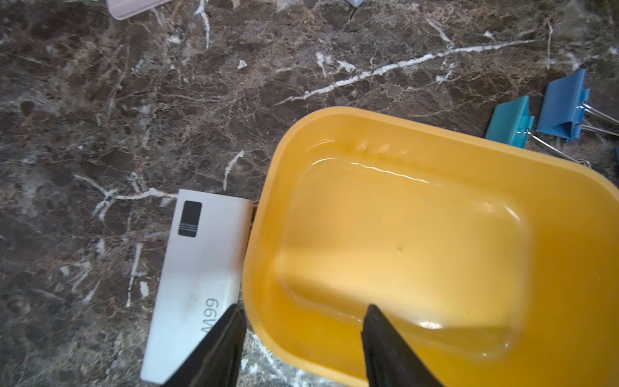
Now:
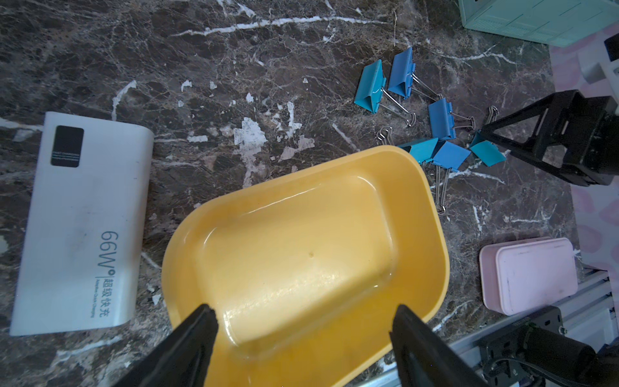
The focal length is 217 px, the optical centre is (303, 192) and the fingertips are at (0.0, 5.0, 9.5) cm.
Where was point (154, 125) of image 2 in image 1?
[254, 190]
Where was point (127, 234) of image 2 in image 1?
[225, 303]
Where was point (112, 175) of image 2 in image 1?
[218, 246]
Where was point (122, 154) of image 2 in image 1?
[226, 227]
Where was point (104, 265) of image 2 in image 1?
[205, 331]
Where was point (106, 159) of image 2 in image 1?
[215, 230]
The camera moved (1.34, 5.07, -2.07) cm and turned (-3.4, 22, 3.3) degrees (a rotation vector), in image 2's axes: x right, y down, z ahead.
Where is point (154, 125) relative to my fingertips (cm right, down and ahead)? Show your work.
Same point in image 1: (254, 190)
Lens distortion: small, but non-square pixels can throw off triangulation
Depth: about 20.3 cm
Right of the camera: about -14.0 cm
Down from the camera: about -5.9 cm
From the fingertips = (right, down, depth) - fingertips = (-14.0, -5.9, 20.3) - (0.0, 5.0, 9.5) = (-14.0, -10.9, 10.8) cm
Between the fingers? no
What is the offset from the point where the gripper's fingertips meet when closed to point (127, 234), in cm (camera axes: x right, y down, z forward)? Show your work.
Same point in image 1: (225, 303)
Lens distortion: small
Without the rotation = (225, 303) rotated by (3.4, -22, -3.3) degrees = (123, 320)
Shift in y = 320 - 234 = 86 px
Pixels from centre = 320 - 192 = 128 px
Depth = (focal length * move down - pixels from centre * move ahead) / shift = (217 * 5.07 - 128 * (-2.07)) / 86 = (1100.19 - (-264.96)) / 86 = 1365.15 / 86 = 15.9 cm
Right of the camera: about -12.9 cm
Down from the camera: about 2.9 cm
From the fingertips = (right, down, depth) - fingertips = (-12.9, 2.9, 15.9) - (0.0, 5.0, 9.5) = (-12.9, -2.1, 6.4) cm
Between the fingers? no
